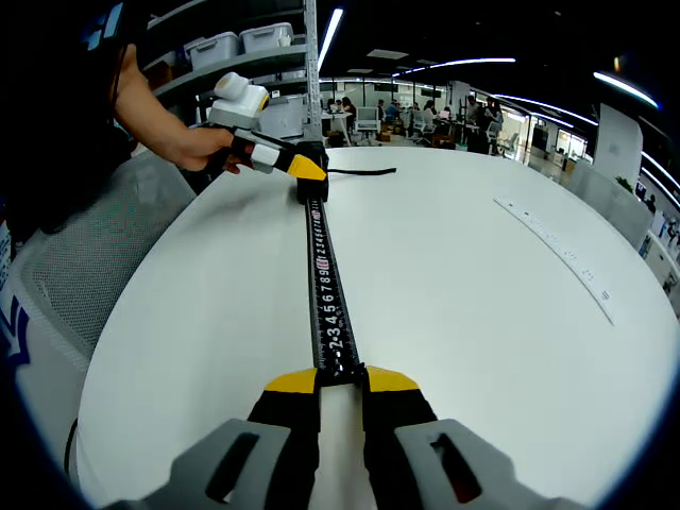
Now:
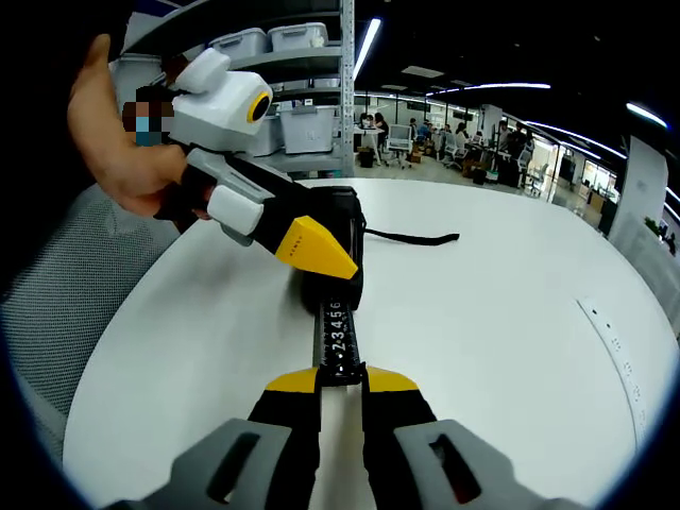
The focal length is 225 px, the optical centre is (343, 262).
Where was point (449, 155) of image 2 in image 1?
[418, 132]
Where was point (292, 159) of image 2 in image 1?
hidden
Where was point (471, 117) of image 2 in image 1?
[439, 94]
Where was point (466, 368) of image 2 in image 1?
[391, 216]
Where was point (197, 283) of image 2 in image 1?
[223, 209]
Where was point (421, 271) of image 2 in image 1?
[365, 185]
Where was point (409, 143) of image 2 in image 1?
[377, 124]
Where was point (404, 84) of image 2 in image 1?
[369, 67]
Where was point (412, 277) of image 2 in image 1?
[360, 188]
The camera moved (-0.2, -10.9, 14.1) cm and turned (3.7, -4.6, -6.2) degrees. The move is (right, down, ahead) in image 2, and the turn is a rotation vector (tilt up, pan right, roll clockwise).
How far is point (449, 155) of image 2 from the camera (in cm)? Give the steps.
Same point in image 1: (418, 132)
Lens distortion: too large to triangulate
Depth ≈ 423.3 cm
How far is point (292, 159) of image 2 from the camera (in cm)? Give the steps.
Same point in image 1: hidden, so can't triangulate
Depth ≈ 98.5 cm
